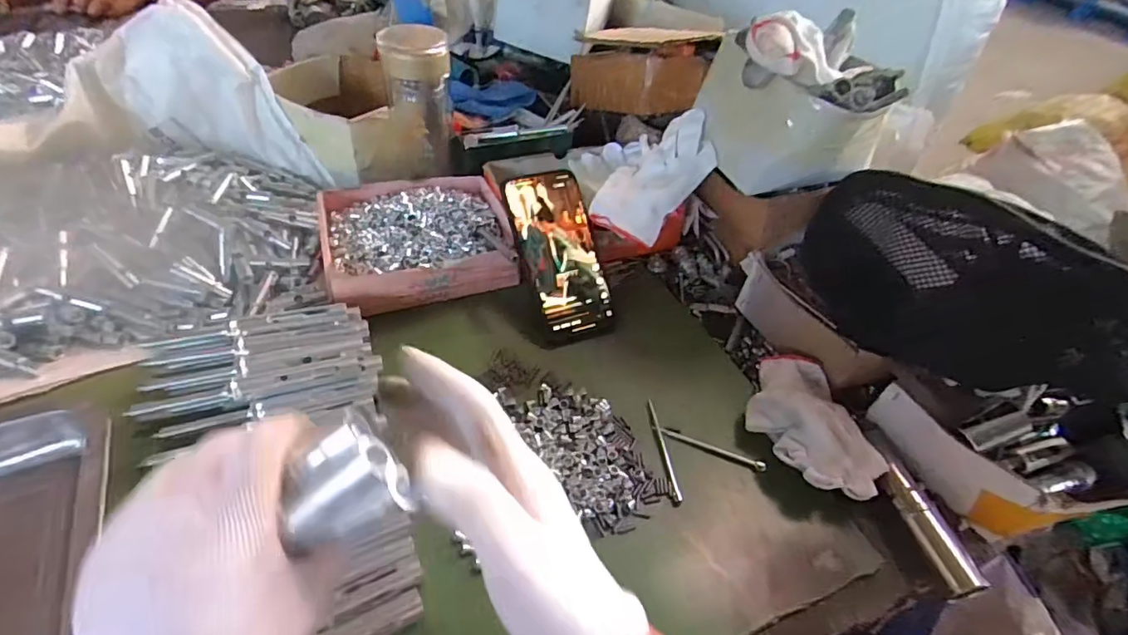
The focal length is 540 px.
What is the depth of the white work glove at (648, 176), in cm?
53.9
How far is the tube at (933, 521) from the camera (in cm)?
38.3
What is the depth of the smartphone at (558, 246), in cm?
50.7
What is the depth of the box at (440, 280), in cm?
53.5
